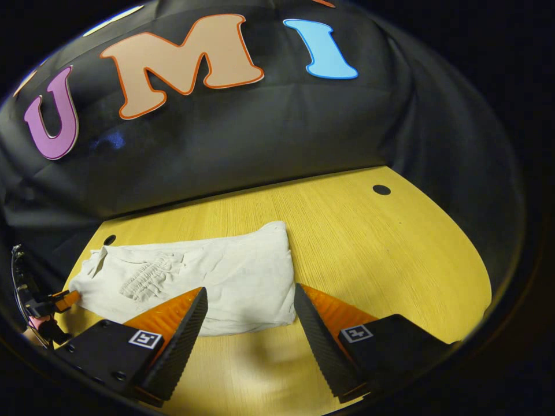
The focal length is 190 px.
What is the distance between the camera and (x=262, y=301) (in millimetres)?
217

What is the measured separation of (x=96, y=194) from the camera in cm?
39.0

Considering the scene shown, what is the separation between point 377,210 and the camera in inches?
16.17

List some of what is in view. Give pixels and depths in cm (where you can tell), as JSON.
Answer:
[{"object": "table", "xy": [385, 253], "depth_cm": 30.5}, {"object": "trousers", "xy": [200, 277]}]

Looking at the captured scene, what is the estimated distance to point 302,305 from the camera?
5.00 inches

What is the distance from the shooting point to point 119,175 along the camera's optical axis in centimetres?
39.2

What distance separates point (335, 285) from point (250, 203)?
12.58 inches

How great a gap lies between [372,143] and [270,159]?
1.166 feet

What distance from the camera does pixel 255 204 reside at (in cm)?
48.2

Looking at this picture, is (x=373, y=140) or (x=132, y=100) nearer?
(x=132, y=100)

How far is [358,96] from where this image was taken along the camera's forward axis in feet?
1.386

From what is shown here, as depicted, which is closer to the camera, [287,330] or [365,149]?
[287,330]

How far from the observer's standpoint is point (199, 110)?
36.5 cm

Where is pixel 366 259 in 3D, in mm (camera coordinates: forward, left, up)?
(303, -168, -105)

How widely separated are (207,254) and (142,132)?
39.3 centimetres

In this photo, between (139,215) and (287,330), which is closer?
(287,330)

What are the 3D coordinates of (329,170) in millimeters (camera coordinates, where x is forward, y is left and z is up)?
(569, -171, 137)

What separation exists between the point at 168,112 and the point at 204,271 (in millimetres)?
425
